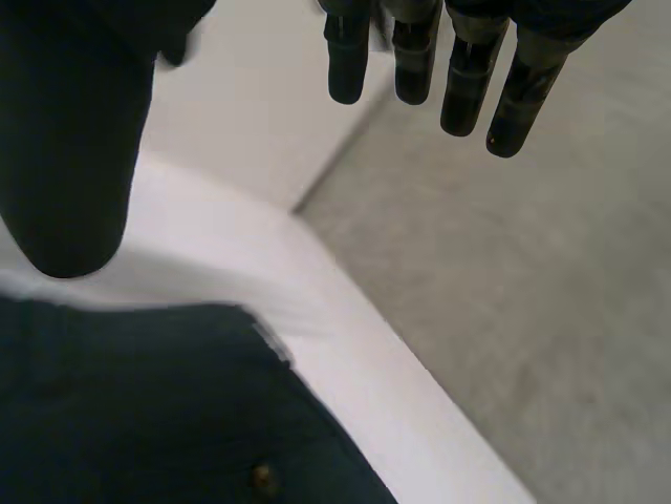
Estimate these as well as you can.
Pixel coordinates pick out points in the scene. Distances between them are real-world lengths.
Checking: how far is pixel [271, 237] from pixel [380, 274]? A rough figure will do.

221 millimeters.

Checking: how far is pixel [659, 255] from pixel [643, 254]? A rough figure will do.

18 millimeters.

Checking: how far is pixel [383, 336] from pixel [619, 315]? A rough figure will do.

339 millimeters.

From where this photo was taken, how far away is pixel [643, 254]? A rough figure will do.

548 millimeters.

